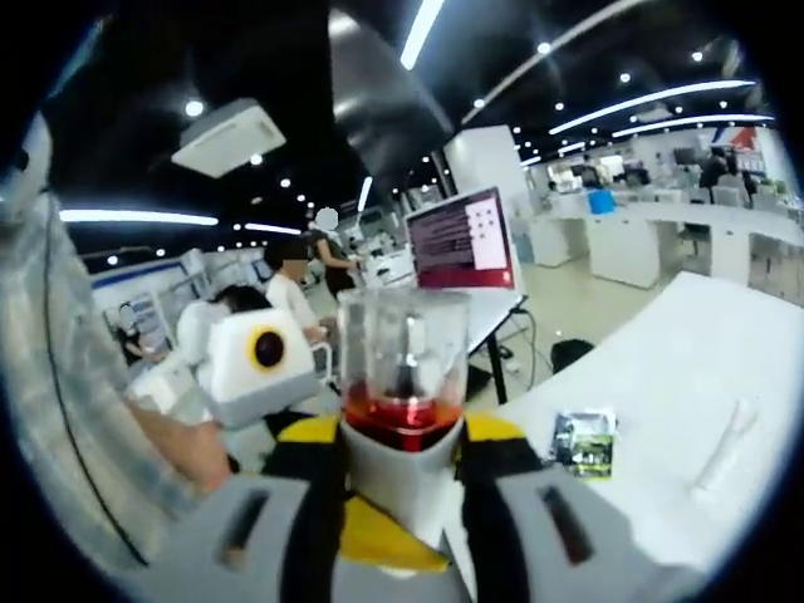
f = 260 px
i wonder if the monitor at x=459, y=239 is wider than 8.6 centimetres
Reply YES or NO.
YES
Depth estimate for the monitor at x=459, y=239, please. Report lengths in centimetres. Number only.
60.9
